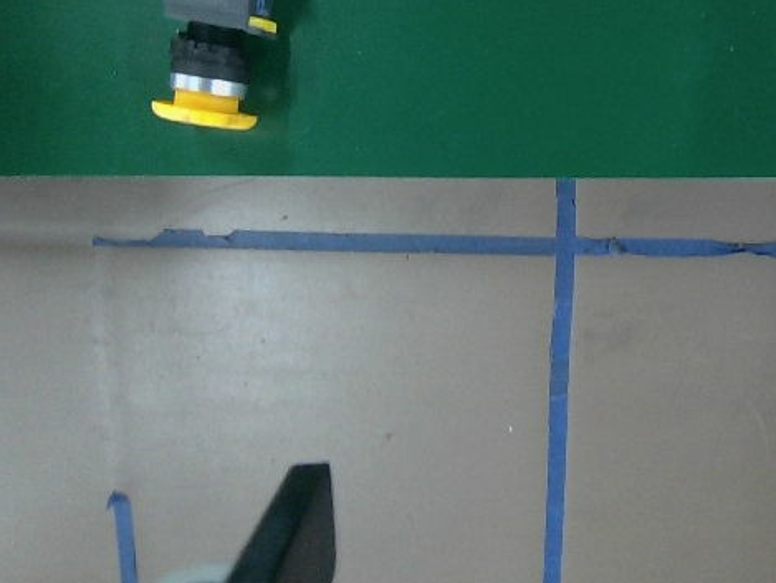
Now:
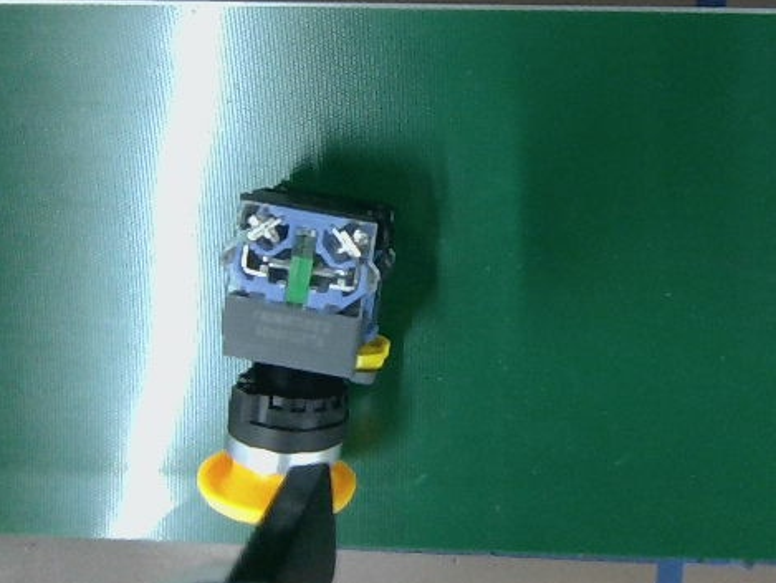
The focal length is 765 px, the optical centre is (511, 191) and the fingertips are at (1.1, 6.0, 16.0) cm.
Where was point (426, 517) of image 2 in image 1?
[310, 157]
